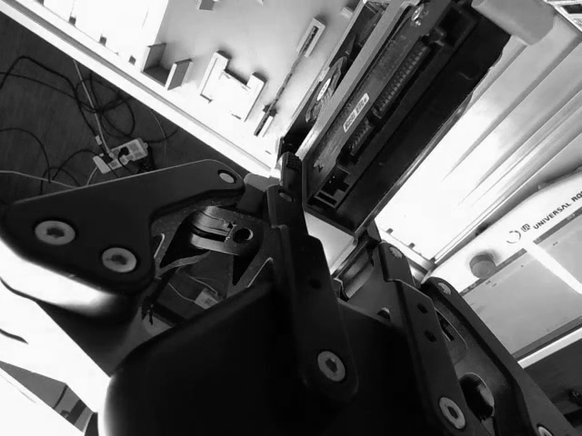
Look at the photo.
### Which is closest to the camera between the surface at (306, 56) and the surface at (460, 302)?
The surface at (460, 302).

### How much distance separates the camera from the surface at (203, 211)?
0.103 m.

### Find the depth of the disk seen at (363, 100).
0.133 m.

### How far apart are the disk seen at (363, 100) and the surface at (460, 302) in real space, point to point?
0.078 m.

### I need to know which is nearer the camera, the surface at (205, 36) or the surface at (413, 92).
The surface at (413, 92).

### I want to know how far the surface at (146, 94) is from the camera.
0.446 m.

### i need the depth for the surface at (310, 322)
0.073 m.

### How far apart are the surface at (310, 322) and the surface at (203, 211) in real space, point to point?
0.048 m.

